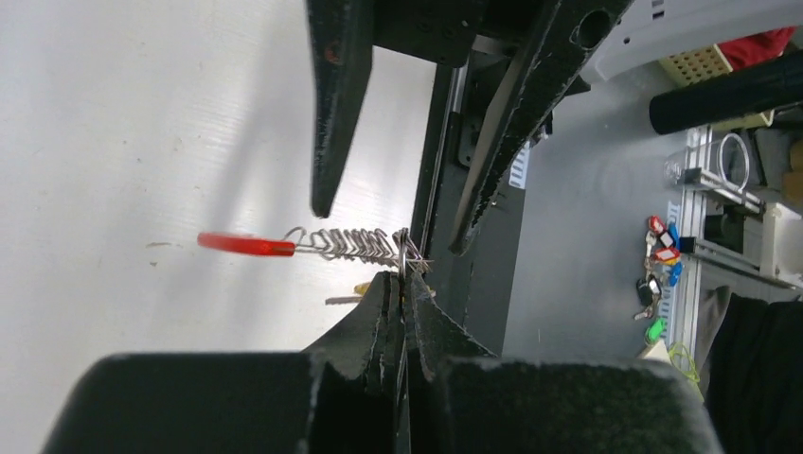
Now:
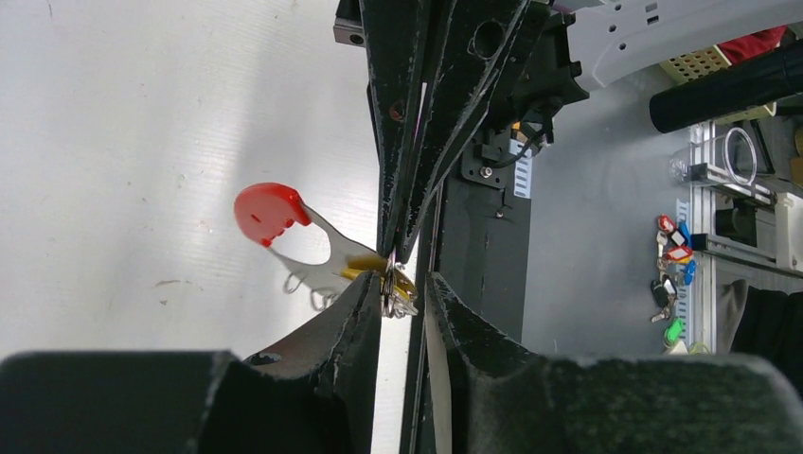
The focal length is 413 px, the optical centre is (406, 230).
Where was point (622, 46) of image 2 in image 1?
[626, 40]
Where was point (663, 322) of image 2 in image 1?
[645, 320]
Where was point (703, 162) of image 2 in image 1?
[697, 166]
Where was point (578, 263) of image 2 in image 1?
[567, 256]
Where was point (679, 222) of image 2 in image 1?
[669, 224]
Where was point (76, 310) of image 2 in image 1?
[65, 265]
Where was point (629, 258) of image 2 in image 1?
[617, 256]
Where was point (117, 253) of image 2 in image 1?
[110, 212]
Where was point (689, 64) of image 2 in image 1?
[692, 67]
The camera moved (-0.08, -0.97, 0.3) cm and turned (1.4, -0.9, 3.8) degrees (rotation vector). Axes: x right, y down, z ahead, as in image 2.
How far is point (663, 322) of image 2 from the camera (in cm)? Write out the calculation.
Match in image 1: (645, 320)
Lens distortion: small
With the camera's turn undone = (645, 320) rotated by (-1.4, 0.9, -3.8) degrees = (661, 315)
Parallax in y = 315 - 322 = -7 px, too small to triangulate
Estimated depth ≈ 65.5 cm
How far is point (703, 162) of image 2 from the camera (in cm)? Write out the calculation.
Match in image 1: (697, 166)
Lens distortion: small
With the camera's turn undone = (697, 166) rotated by (-1.4, 0.9, -3.8) degrees = (701, 156)
Parallax in y = 156 - 162 = -6 px, too small to triangulate
Estimated depth ≈ 72.0 cm
